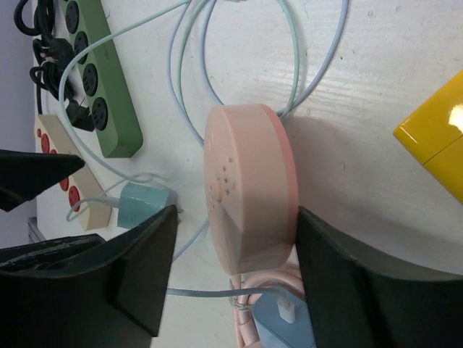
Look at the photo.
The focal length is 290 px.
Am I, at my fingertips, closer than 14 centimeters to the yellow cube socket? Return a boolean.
True

